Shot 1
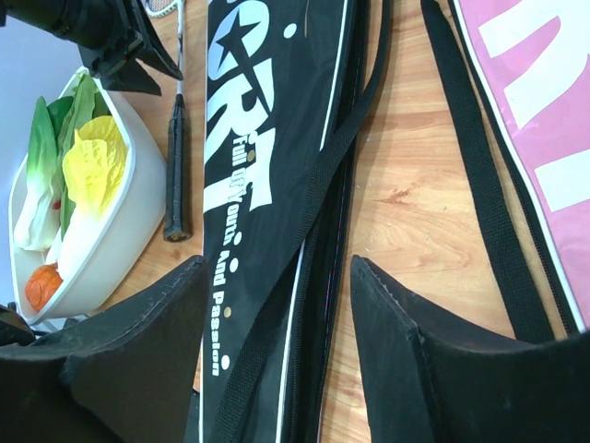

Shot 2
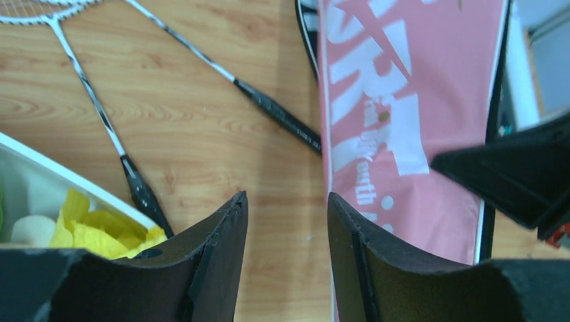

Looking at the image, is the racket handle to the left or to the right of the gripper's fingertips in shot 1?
left

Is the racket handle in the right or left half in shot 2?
left

